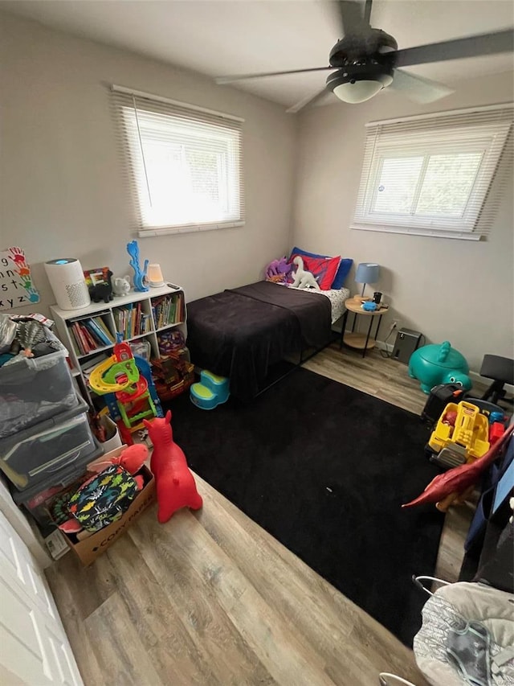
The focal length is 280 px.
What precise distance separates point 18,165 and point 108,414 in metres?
1.59

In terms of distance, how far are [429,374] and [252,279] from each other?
2.11 meters

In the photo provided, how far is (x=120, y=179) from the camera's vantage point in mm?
2053

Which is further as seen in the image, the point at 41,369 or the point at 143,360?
the point at 143,360

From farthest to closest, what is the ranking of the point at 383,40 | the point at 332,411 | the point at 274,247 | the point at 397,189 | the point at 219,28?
the point at 274,247 → the point at 397,189 → the point at 332,411 → the point at 219,28 → the point at 383,40

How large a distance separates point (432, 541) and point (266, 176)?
338cm

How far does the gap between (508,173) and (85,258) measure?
10.8ft

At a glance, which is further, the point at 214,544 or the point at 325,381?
the point at 325,381

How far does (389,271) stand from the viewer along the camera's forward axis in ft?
9.62

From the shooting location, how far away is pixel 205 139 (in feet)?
8.06

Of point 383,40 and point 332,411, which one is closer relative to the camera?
point 383,40

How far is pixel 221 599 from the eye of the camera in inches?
47.2

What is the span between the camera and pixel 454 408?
1.86 meters

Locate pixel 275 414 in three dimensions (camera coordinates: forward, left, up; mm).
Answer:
(2221, -144, -570)

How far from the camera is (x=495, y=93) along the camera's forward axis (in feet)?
6.84

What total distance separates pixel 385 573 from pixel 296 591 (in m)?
0.43

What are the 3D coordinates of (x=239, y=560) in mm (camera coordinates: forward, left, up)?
(1329, 82, -1039)

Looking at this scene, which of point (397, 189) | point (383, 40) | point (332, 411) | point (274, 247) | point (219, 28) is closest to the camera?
point (383, 40)

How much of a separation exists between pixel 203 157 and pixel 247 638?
3.19m

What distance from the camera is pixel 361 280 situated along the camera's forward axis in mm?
2881

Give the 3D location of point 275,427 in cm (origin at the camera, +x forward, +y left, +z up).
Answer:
(210, -14, -64)

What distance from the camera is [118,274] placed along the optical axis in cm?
222

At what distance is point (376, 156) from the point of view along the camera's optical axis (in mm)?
2703
